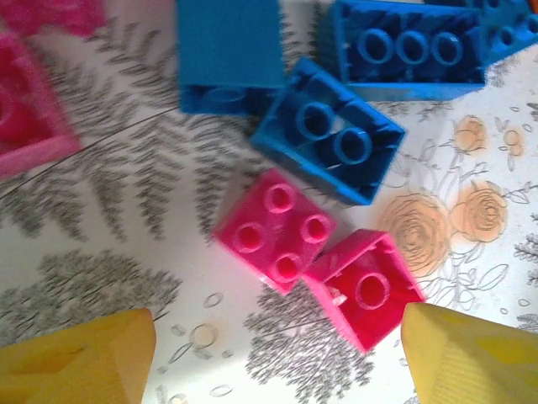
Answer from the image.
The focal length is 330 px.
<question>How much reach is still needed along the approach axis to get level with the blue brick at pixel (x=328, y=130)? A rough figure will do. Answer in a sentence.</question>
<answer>The approach-axis offset between the TCP and the blue brick at pixel (x=328, y=130) is 0.04 meters.</answer>
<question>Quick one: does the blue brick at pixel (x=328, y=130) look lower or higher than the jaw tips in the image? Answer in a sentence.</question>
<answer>In the image, the blue brick at pixel (x=328, y=130) appears higher than the jaw tips.</answer>
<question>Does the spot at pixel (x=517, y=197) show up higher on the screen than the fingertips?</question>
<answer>Yes.</answer>
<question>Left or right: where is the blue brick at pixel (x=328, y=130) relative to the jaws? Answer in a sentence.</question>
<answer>Relative to the end effector, the blue brick at pixel (x=328, y=130) falls on the right.</answer>
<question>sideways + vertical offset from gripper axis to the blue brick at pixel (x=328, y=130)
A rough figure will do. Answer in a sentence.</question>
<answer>The alignment correction needed for the blue brick at pixel (x=328, y=130) in the gripper's frame is 0.02 meters right and 0.04 meters up.</answer>
